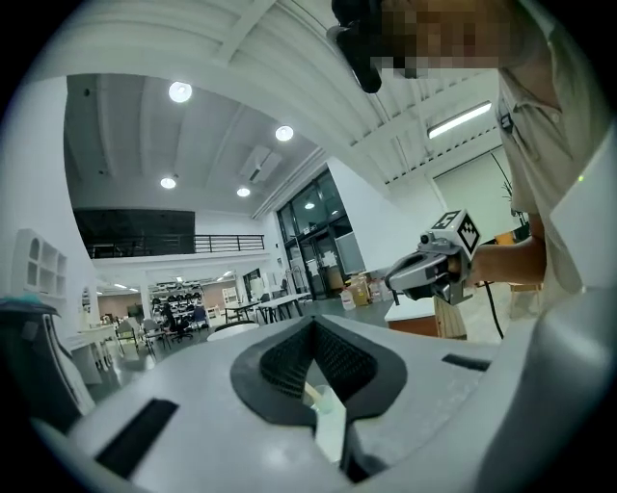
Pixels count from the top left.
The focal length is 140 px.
From where the picture was taken, the surface at x=304, y=190 is about 592 cm away.
Looking through the camera, the surface at x=316, y=284 is about 559 cm away.
The surface at x=199, y=129 is at a depth of 317 cm.
The surface at x=206, y=266 sits 512 cm from the camera.
Taking depth into account, the surface at x=381, y=276 and the surface at x=304, y=190 are 449 cm apart.
